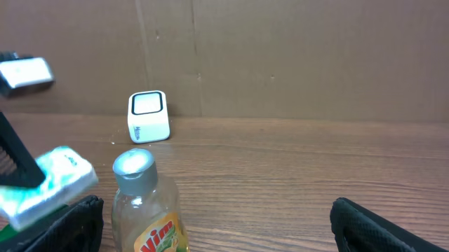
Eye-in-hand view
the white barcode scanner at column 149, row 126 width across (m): 0.086
